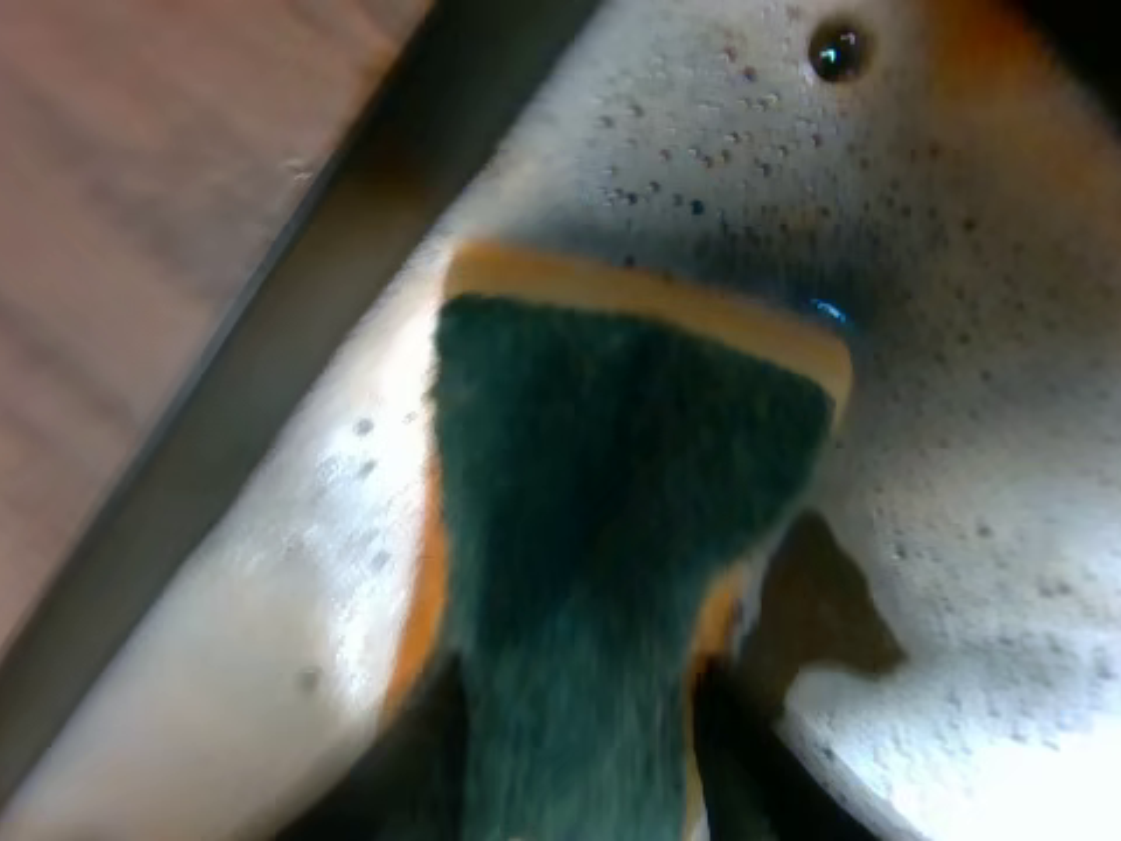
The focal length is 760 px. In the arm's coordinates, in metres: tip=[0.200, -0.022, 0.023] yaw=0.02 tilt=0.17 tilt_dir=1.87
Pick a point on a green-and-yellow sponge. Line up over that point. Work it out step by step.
Green-and-yellow sponge: at (610, 538)
Where the gripper would land: (573, 671)
Offset right in the image ≈ 0.004 m
Offset up in the image ≈ 0.019 m
Image right, in the arm's axes = (cos(yaw), sin(yaw)) = (cos(0.02), sin(0.02)) = (1.000, 0.020)
Image up, in the arm's axes = (-sin(yaw), cos(yaw)) = (-0.020, 1.000)
Move = offset right × image right + offset up × image up = 0.004 × (1.000, 0.020) + 0.019 × (-0.020, 1.000) = (0.004, 0.019) m
Goal = tip + move = (0.200, -0.022) + (0.004, 0.019) = (0.204, -0.003) m
Distance to move = √(0.004² + 0.019²) = 0.019 m
Lined up before moving (within 0.02 m)? 0.019 < 0.02, so yes
